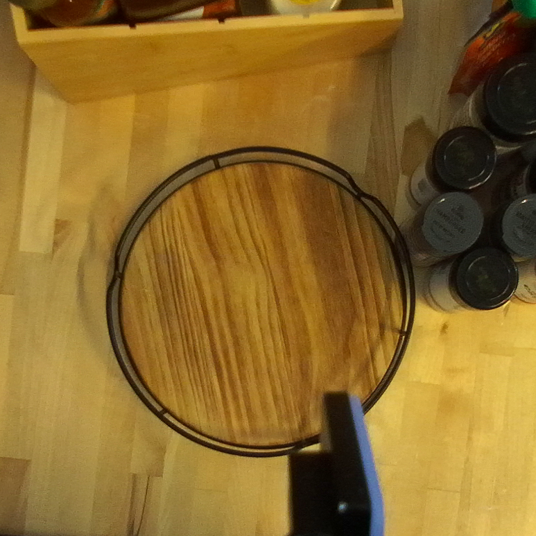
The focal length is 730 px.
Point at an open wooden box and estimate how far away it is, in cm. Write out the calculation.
Position in the image: (210, 62)
Opposite edges: (31, 59), (400, 25)
Span in the image = √((400 - 31)² + (59 - 25)²) = 371 px
Real span ≈ 27.1 cm
Depth = focal length × real span / span in the image = 730 × 27.1 / 371 = 53.3 cm
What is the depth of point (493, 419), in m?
0.613
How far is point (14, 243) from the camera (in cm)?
61.2
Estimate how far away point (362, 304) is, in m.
0.585
